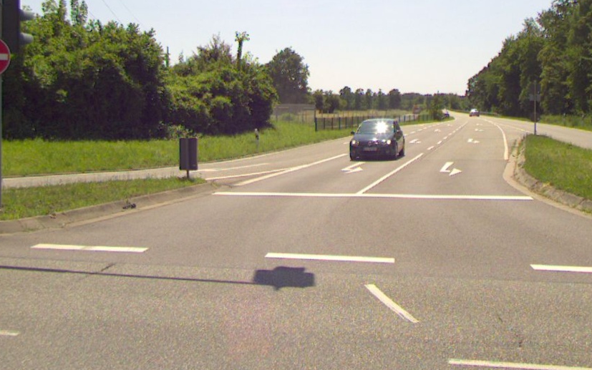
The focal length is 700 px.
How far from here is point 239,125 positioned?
36.4m

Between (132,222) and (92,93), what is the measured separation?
2232 centimetres

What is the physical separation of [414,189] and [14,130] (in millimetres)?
19426

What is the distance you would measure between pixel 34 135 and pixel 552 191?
2066cm

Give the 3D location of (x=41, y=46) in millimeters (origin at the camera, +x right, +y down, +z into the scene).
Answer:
(-11869, -6190, 32208)

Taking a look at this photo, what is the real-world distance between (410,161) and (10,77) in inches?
661

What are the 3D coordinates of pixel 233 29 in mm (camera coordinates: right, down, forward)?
(-3559, -8535, 39551)

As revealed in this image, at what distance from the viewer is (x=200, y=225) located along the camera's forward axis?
9.97 metres

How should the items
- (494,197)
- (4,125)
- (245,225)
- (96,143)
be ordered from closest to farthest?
1. (245,225)
2. (494,197)
3. (96,143)
4. (4,125)

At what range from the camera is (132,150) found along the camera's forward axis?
82.4 feet

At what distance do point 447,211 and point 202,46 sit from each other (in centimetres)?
3177

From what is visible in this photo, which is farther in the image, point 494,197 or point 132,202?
point 494,197

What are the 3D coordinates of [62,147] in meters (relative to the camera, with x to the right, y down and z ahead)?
(-8.17, -1.28, 24.46)

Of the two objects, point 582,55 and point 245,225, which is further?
point 582,55

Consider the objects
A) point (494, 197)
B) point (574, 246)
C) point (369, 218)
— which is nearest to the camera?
point (574, 246)

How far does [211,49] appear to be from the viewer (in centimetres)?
4110

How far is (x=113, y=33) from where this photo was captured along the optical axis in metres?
32.1

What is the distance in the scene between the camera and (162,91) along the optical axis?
110ft

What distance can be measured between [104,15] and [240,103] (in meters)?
8.19

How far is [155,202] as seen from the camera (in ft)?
41.0

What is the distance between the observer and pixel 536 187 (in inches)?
584

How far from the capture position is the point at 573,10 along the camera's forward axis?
77627 millimetres
